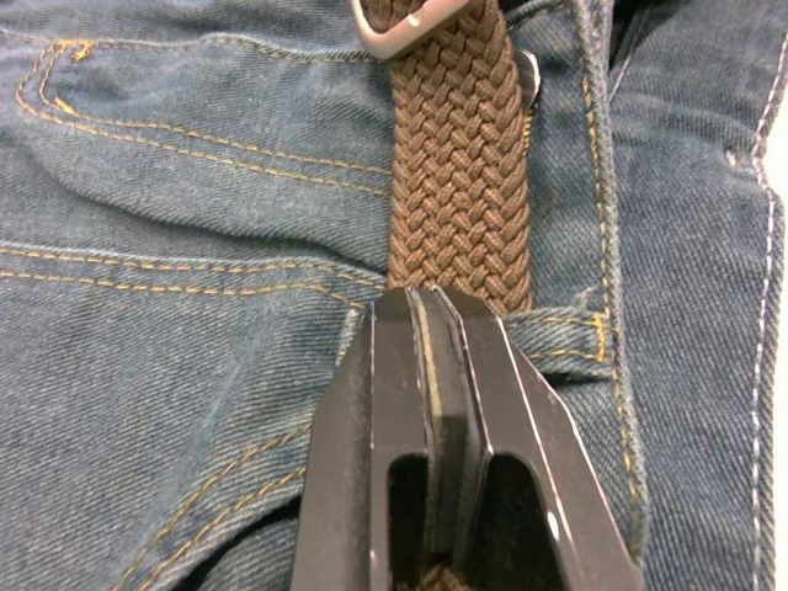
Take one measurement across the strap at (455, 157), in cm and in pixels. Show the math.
Actual span ≈ 2.7 cm
Edge pixels: (394, 160), (523, 155)
Apparent span = √((523 − 394)² + (160 − 155)²) = 129 px
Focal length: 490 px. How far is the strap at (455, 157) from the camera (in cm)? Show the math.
Distance = focal length × actual span ÷ apparent span = 490 × 2.7 ÷ 129 = 10.3 cm
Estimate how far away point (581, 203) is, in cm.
10.0
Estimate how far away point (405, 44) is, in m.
0.10
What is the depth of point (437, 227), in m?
0.10
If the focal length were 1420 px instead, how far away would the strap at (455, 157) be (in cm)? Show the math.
Distance = focal length × actual span ÷ apparent span = 1420 × 2.7 ÷ 129 = 29.7 cm
